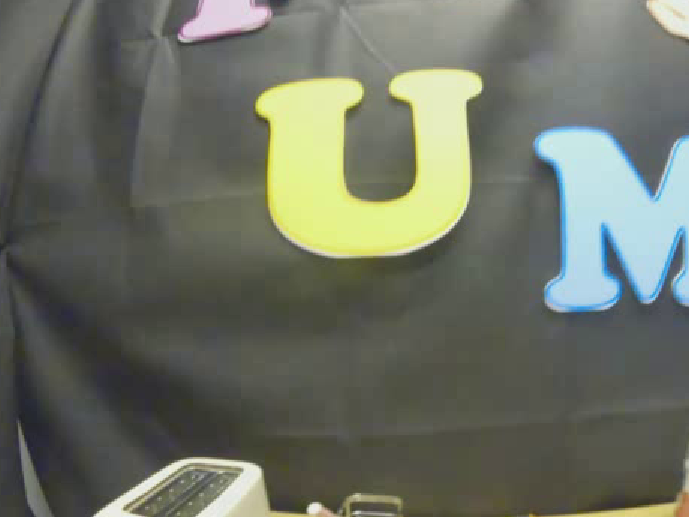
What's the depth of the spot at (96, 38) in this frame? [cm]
87.4 cm
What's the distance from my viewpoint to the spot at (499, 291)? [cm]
64.8 cm
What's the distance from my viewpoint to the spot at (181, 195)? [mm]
744 mm
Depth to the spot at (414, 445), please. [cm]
64.9 cm
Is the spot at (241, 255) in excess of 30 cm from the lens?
yes
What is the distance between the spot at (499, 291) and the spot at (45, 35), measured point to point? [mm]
1155 mm
